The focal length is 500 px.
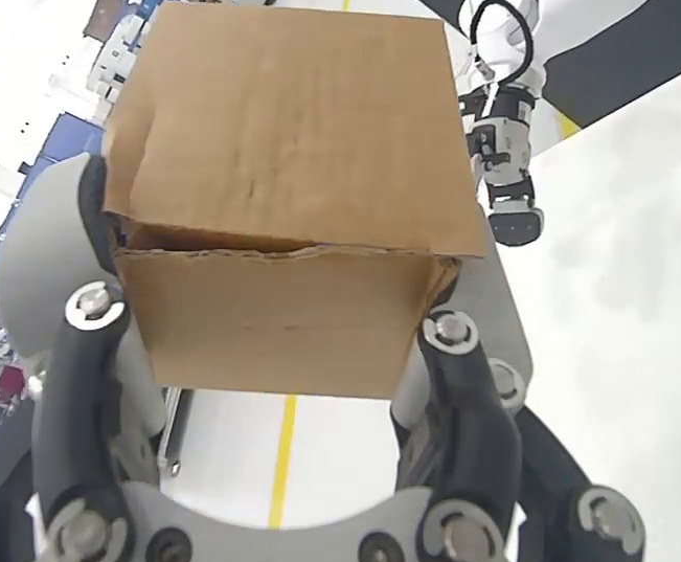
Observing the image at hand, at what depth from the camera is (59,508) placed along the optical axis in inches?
2.53

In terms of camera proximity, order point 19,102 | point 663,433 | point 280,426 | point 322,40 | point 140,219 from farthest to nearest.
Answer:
point 19,102 > point 280,426 > point 663,433 > point 322,40 > point 140,219

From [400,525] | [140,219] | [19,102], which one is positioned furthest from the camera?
[19,102]

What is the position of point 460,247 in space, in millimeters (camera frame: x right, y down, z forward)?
(22, -6, 98)

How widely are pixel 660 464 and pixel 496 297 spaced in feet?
1.928

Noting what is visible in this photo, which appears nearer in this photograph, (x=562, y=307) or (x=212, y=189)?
(x=212, y=189)

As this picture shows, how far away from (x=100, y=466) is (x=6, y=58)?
910.2cm

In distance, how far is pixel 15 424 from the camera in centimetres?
8.1

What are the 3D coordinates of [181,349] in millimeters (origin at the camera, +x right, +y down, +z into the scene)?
(-39, 17, 122)

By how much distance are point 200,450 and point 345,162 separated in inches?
124.39

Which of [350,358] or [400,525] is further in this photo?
[350,358]

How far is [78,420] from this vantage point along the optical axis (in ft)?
0.236

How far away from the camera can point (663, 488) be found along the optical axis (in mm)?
565

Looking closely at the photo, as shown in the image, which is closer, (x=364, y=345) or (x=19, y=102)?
(x=364, y=345)

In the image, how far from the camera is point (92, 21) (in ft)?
21.499

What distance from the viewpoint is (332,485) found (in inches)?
78.15

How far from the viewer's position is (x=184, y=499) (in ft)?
9.543

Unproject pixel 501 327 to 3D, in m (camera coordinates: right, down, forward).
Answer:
(0.030, 0.008, 0.100)

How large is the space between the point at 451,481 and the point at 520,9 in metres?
0.533

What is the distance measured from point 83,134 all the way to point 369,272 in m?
7.257

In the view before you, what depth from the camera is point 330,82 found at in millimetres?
114

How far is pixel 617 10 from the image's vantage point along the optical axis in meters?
0.469

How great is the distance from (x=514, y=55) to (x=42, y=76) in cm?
842.1
